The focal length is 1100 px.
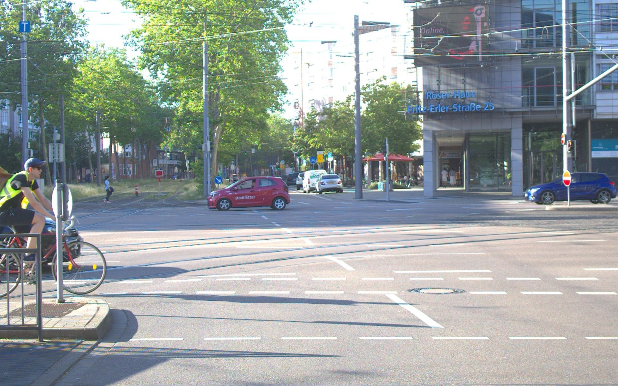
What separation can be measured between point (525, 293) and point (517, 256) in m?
5.45

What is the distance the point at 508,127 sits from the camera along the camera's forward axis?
63122 mm

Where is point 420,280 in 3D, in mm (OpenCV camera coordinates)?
(1639, 1307, 15939)

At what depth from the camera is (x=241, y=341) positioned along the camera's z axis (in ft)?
33.4

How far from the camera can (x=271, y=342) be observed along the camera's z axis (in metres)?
10.2

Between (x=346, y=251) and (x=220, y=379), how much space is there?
13698 mm

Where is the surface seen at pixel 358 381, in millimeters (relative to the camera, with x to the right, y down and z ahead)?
(382, 1427, 8222)

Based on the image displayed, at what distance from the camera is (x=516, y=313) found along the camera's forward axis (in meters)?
12.3

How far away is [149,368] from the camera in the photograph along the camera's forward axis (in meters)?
8.80

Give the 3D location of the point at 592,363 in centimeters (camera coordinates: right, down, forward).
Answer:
(233, 141, 901)

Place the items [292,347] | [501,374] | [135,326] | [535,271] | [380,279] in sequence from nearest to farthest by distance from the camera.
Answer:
[501,374] < [292,347] < [135,326] < [380,279] < [535,271]

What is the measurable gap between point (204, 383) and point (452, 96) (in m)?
55.8

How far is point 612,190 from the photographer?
49417 mm

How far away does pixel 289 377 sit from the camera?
8313mm

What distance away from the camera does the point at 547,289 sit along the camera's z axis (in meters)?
14.8

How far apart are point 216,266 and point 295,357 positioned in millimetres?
9498

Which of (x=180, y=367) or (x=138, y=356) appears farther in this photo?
(x=138, y=356)

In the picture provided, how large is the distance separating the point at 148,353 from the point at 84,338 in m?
0.89

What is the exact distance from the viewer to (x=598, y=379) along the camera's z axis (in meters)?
8.37

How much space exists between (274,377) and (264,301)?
5.14 m

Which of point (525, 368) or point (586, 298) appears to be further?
point (586, 298)

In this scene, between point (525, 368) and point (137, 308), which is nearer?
point (525, 368)

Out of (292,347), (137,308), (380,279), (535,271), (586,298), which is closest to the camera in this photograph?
(292,347)
